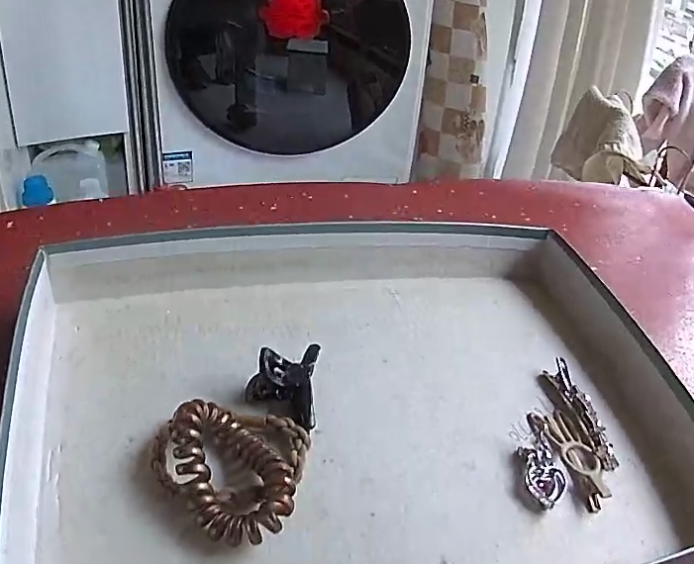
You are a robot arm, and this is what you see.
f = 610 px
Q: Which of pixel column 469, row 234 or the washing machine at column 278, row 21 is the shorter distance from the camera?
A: pixel column 469, row 234
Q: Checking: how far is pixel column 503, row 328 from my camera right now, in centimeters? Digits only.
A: 32.2
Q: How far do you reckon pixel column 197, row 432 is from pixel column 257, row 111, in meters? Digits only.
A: 1.084
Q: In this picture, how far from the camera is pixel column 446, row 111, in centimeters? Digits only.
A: 141.5
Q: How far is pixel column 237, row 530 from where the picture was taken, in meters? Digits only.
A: 0.184
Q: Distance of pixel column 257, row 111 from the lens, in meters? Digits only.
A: 1.212
